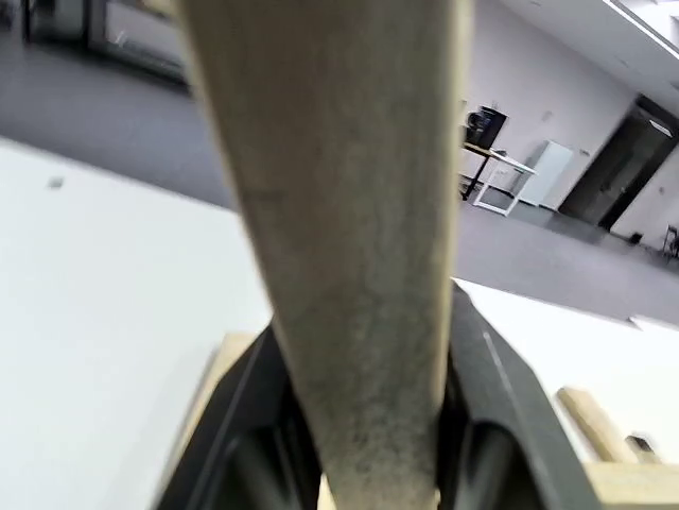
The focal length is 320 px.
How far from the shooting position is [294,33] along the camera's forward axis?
3.3 centimetres

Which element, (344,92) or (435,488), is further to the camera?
(435,488)

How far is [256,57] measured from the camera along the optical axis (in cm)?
3.4

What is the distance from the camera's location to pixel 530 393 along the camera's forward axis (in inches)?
2.13

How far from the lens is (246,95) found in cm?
3.5

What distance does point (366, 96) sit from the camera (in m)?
0.035

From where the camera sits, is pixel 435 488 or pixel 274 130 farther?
pixel 435 488

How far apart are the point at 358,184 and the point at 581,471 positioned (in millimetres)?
53

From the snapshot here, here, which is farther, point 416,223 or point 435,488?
point 435,488

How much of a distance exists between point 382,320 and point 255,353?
0.028m

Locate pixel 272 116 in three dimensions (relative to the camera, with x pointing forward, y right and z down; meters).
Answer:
(0.036, -0.009, -0.017)

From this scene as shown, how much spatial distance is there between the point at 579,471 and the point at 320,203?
5.4 cm

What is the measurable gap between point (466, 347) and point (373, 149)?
0.040m

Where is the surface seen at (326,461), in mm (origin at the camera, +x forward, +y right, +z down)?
(62, -5, 37)

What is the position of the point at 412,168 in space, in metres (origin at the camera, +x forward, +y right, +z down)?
(0.040, 0.007, -0.013)

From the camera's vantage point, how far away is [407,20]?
0.033 m

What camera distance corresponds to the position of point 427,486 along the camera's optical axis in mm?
65

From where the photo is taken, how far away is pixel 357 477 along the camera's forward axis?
6.4 cm

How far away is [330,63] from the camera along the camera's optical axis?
0.111 feet
